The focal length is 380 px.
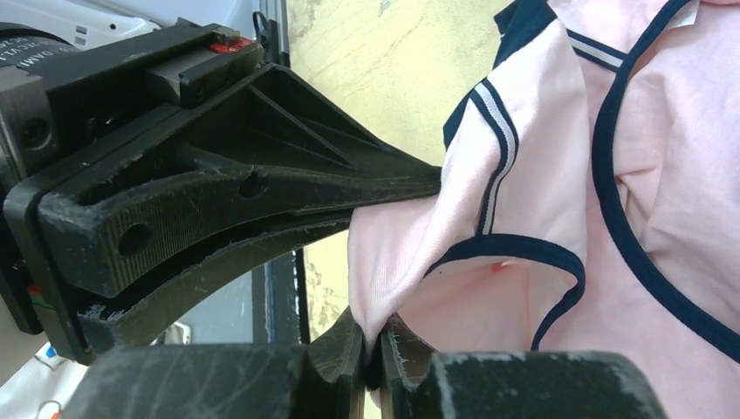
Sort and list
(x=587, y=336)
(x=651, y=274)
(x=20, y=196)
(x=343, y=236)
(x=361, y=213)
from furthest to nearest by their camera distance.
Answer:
(x=343, y=236) > (x=587, y=336) > (x=651, y=274) > (x=361, y=213) > (x=20, y=196)

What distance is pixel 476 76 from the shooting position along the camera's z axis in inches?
9.79

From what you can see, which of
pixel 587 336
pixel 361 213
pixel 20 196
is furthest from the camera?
pixel 587 336

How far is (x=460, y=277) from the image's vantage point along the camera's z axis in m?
0.158

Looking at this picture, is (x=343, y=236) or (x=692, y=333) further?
(x=343, y=236)

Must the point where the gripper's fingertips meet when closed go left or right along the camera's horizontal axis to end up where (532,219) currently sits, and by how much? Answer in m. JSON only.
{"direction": "right", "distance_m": 0.057}

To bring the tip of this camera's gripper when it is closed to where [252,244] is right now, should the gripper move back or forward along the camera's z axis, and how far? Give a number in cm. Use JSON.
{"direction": "back", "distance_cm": 2.8}

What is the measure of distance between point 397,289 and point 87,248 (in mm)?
71

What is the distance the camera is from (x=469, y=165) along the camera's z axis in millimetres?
111

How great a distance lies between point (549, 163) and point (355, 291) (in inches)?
3.14

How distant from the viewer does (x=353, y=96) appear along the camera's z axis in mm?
363

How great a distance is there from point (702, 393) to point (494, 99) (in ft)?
0.457

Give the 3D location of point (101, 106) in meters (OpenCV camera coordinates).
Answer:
(-0.069, -0.027, 0.094)

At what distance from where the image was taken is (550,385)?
0.031 metres

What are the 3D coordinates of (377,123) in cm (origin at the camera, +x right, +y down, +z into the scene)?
(0.1, -7.9, 32.9)

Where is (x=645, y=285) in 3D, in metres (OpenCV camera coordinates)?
(0.113, 0.030, 0.158)

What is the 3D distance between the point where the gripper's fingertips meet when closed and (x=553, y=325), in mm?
103

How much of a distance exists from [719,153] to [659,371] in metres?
0.091

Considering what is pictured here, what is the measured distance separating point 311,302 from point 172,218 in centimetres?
30.9

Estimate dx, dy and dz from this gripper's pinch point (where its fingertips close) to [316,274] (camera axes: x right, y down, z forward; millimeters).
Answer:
(-59, 25, 235)

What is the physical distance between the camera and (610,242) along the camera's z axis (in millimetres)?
174

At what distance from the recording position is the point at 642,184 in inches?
6.59

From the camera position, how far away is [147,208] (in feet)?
0.267

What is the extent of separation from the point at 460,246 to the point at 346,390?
8.8 cm

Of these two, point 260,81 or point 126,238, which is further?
point 260,81

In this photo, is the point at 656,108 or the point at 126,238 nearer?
the point at 126,238

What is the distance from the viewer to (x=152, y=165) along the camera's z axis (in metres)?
0.092
